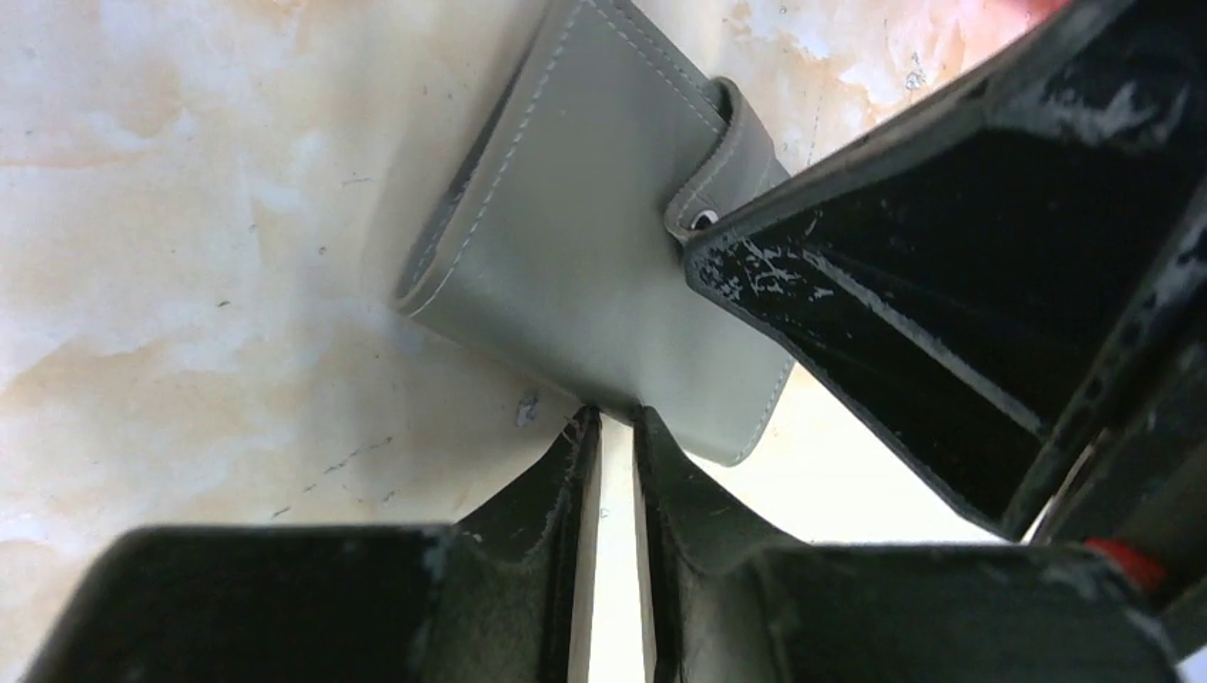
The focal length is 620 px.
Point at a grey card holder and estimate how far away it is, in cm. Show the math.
Location: (622, 152)
Edge pixels: (564, 390), (709, 79)
Span in pixels = sqrt((709 - 564)**2 + (390 - 79)**2) = 343 px
Real span ~ 7.8 cm
Depth = focal length * real span / span in pixels = 620 * 7.8 / 343 = 14.1 cm
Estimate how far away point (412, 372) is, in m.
0.126
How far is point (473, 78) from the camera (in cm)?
12.2
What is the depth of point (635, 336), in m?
0.143
